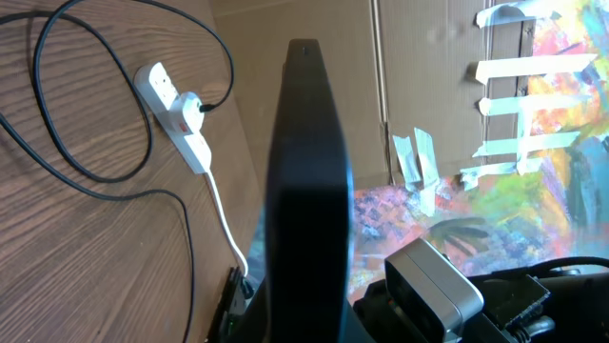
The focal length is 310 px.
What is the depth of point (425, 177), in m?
1.023
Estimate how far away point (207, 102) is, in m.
0.692
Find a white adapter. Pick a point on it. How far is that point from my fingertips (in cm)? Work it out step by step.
Where the fingertips would meet: pixel (302, 281), depth ≈ 9.5 cm
White adapter: pixel (174, 109), depth ≈ 46.2 cm
Forward = object depth - fingertip depth = 46.2 - 9.5 = 36.7 cm
Right of the fingertips ≈ -19.5 cm
Down from the fingertips ≈ -12.8 cm
Straight-line distance = sqrt(forward^2 + right^2 + down^2) = sqrt(36.7^2 + (-19.5)^2 + (-12.8)^2) = 43.5 cm
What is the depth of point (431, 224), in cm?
110.5
